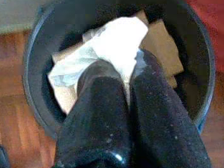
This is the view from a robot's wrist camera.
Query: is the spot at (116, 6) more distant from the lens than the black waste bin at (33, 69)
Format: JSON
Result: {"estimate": true}
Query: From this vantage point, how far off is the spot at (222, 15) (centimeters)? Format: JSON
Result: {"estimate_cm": 37.8}
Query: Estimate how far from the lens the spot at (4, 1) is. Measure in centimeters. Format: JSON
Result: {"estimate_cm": 53.1}
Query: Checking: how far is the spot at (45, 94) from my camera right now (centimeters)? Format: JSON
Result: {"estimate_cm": 44.6}
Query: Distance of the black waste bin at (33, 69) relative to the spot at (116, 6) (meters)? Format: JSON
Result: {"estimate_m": 0.193}
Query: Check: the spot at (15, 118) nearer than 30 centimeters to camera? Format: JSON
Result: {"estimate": false}
